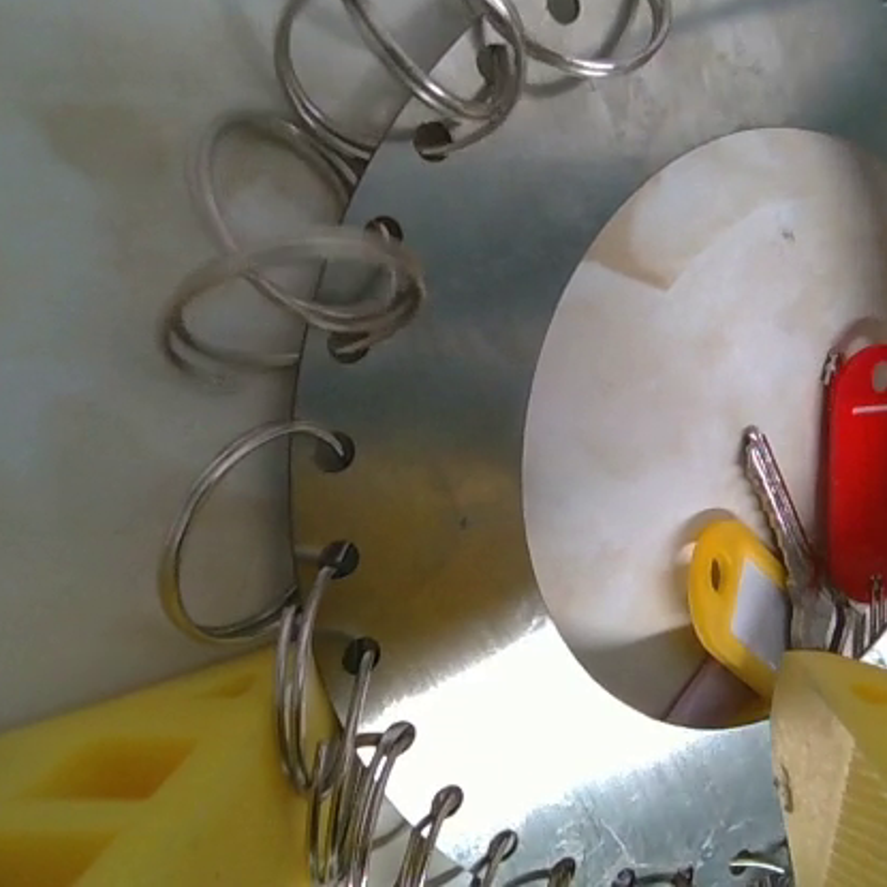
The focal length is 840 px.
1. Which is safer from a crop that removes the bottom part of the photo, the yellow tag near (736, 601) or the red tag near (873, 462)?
The red tag.
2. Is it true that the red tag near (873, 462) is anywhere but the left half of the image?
Yes.
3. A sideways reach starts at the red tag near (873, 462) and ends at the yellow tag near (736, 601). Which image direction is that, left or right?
Left.
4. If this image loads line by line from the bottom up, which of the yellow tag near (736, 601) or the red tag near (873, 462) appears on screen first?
The yellow tag.
